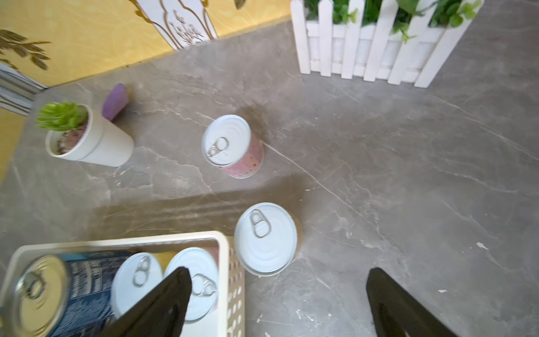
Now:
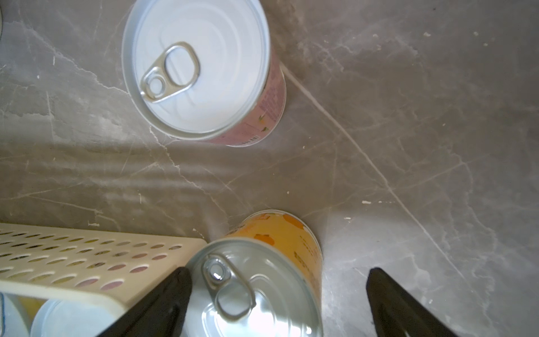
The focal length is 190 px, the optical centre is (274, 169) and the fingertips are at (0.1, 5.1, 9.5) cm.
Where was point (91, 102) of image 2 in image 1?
[173, 173]
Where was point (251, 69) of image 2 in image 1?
[245, 139]
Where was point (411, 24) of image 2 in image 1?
[309, 115]
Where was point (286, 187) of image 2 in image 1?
[269, 192]
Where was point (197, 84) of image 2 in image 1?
[227, 148]
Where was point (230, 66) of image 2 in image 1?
[238, 140]
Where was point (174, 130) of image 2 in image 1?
[219, 164]
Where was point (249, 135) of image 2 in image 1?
[248, 166]
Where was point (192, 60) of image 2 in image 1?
[226, 141]
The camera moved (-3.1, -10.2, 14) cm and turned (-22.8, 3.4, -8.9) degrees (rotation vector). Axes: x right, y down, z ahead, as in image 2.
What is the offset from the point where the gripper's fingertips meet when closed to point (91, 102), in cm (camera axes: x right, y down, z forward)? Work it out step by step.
In image 1: (173, 173)
Lens distortion: small
Corrected for the turn = (173, 173) rotated by (22.8, -3.4, 8.9) degrees = (154, 73)
Disparity in x = 154 − 91 = 63 px
Pixels from centre = 154 − 274 = -120 px
Depth = (focal length × move right − pixels from centre × move ahead) ÷ disparity = (190 × (-3.1) − (-120) × 14) ÷ 63 = (-589 − (-1680)) ÷ 63 = 1091 ÷ 63 = 17.3 cm
Right of the camera ≈ -16.8 cm
Down from the camera ≈ -5.8 cm
From the fingertips = (right, down, depth) − fingertips = (-16.8, -5.8, 17.3) − (0.1, 5.1, 9.5) = (-16.9, -10.9, 7.8) cm
Is that point where the fingertips would close? no
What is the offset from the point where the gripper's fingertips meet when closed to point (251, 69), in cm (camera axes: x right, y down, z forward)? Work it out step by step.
In image 1: (245, 139)
Lens distortion: small, but non-square pixels can throw off triangulation
Depth ≈ 8.7 cm
Right of the camera ≈ -1.1 cm
Down from the camera ≈ -4.3 cm
From the fingertips = (right, down, depth) − fingertips = (-1.1, -4.3, 8.7) − (0.1, 5.1, 9.5) = (-1.2, -9.4, -0.8) cm
Is that point where the fingertips would close? no
